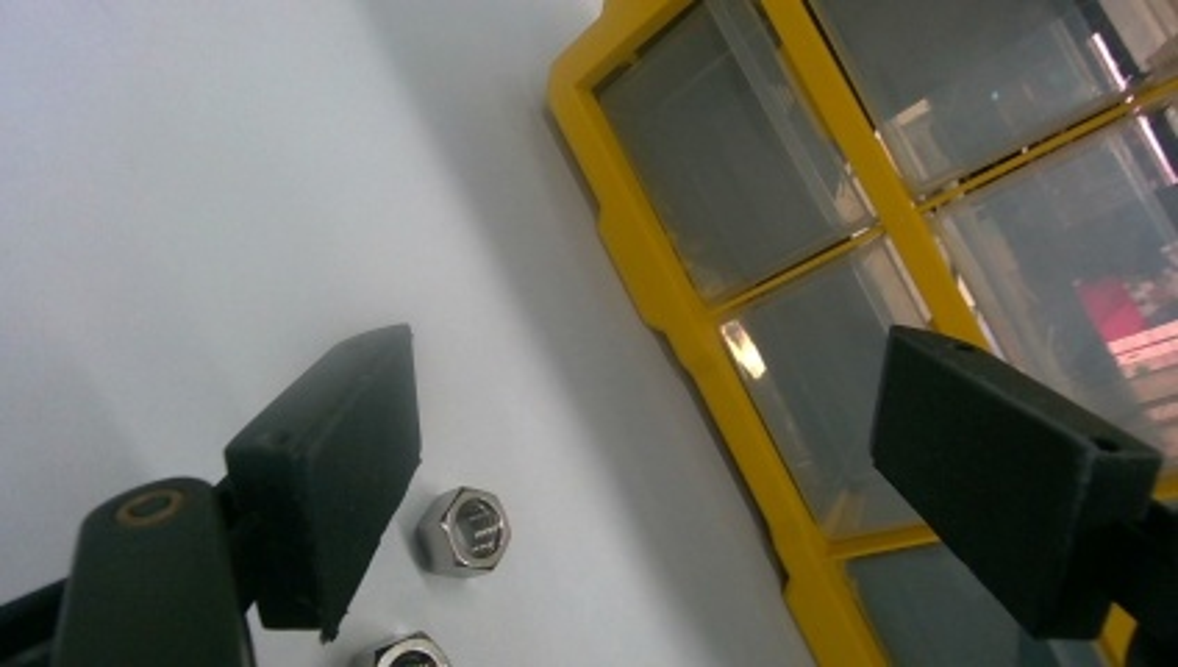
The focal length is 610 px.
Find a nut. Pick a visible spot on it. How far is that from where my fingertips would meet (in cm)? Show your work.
Where the fingertips would meet: pixel (635, 368), depth ~ 11.2 cm
Nut: pixel (465, 532), depth ~ 16.9 cm
Forward = object depth - fingertip depth = 16.9 - 11.2 = 5.7 cm
Right of the fingertips ~ -4.3 cm
Down from the fingertips ~ 4.9 cm
Straight-line distance = sqrt(forward**2 + right**2 + down**2) = sqrt(5.7**2 + (-4.3)**2 + 4.9**2) = 8.7 cm
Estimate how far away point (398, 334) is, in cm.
9.6
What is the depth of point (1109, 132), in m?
0.191
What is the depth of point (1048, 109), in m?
0.196
